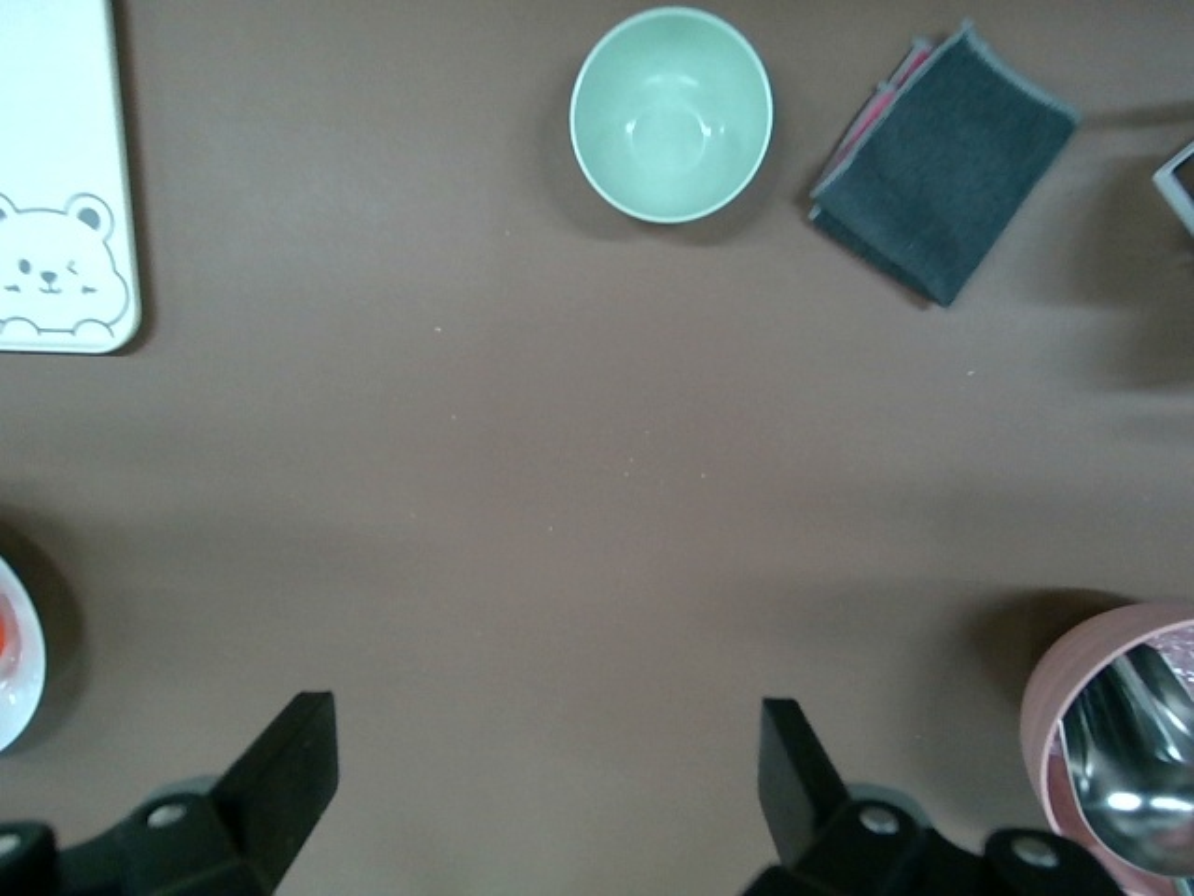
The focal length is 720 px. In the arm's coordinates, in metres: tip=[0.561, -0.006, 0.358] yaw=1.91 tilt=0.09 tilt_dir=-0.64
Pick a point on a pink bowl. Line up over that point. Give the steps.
Pink bowl: at (1116, 630)
Spot straight below the gripper: (617, 452)
Offset right in the image ~ 0.311 m
Offset up in the image ~ -0.099 m
Image right, in the arm's axes = (cos(yaw), sin(yaw)) = (cos(1.91), sin(1.91)) = (-0.333, 0.943)
Image up, in the arm's axes = (-sin(yaw), cos(yaw)) = (-0.943, -0.333)
Move = offset right * image right + offset up * image up = 0.311 * (-0.333, 0.943) + (-0.099) * (-0.943, -0.333) = (-0.010, 0.326) m
New position = tip + move = (0.561, -0.006) + (-0.010, 0.326) = (0.551, 0.320) m
Length of the move = sqrt((-0.010)**2 + 0.326**2) = 0.326 m
Lined up to begin with (within 0.02 m)? 0.326 >= 0.02, so no
